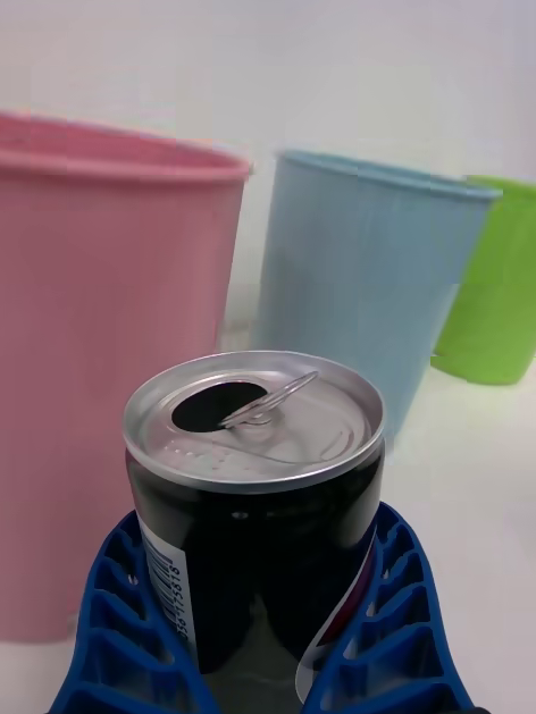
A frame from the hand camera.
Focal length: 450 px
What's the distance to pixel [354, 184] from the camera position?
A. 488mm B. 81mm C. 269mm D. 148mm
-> C
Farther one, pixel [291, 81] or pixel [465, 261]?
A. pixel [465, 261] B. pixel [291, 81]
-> B
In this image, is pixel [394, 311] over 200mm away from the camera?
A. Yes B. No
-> A
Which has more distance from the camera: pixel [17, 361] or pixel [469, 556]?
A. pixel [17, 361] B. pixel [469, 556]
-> B
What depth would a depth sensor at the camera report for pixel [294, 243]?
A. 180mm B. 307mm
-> B
